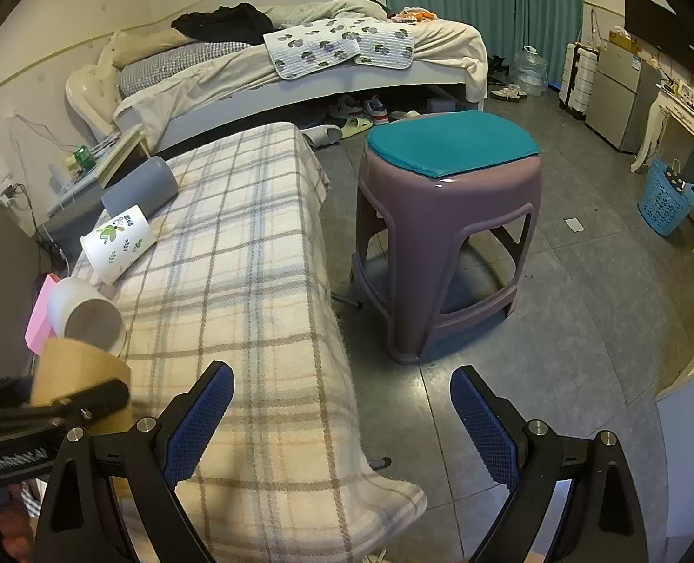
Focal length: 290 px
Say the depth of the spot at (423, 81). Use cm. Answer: The distance between the lens and the spot at (423, 81) is 115.1 centimetres.
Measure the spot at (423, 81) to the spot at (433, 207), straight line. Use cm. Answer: The 3D distance between the spot at (423, 81) and the spot at (433, 207) comes to 121.9 centimetres.
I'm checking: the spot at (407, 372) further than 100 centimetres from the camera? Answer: Nope.
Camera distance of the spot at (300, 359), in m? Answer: In camera coordinates, the spot at (300, 359) has a depth of 0.186 metres.
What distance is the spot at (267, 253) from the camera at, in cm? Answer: The estimated depth of the spot at (267, 253) from the camera is 24.6 centimetres.
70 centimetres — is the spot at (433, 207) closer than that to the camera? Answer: Yep.
